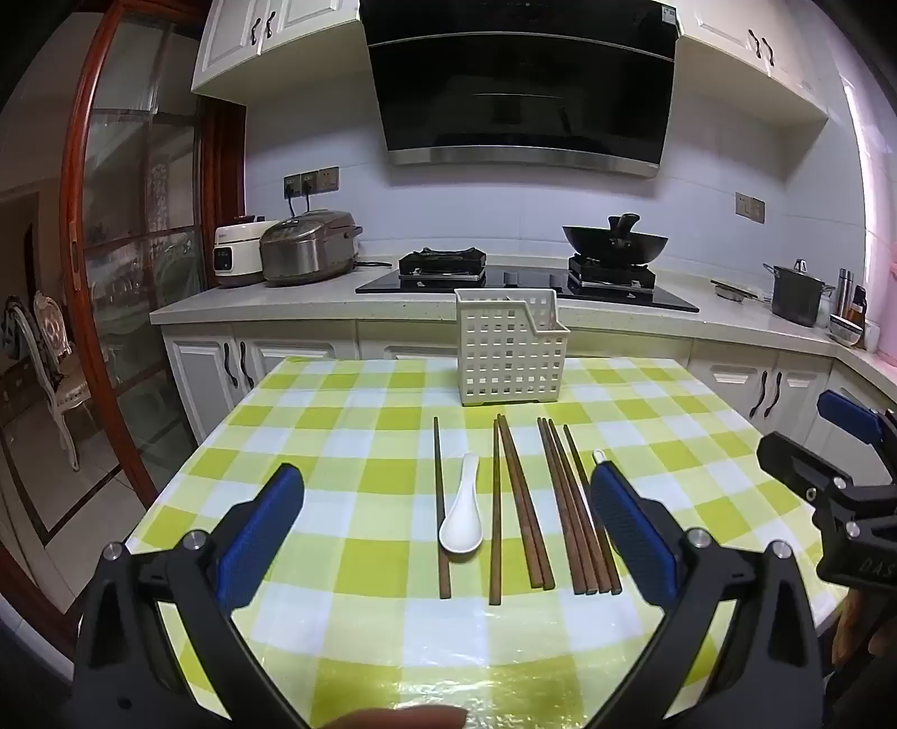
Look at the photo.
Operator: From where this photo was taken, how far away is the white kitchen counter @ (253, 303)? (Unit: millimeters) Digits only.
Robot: 751
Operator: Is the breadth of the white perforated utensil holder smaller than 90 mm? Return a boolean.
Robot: False
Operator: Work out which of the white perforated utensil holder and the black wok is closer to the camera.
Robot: white perforated utensil holder
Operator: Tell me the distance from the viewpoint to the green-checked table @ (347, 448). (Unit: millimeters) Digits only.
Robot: 387
